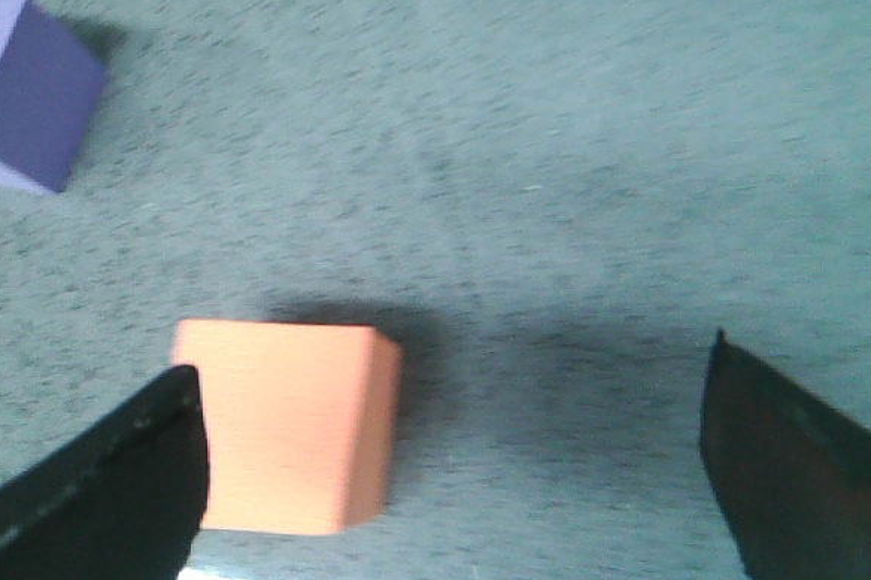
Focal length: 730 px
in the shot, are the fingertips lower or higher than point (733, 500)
In the shot, the fingertips appear higher than point (733, 500).

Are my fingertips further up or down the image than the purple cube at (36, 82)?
In the image, the fingertips appear further down.

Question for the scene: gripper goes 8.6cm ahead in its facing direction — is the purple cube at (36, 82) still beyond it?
Yes

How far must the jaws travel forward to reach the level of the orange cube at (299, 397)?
About 8.8cm along the axis.

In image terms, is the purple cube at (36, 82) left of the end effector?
Yes

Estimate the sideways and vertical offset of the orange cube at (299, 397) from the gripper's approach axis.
It's 4.6cm left and 6.0cm down in the gripper's frame.

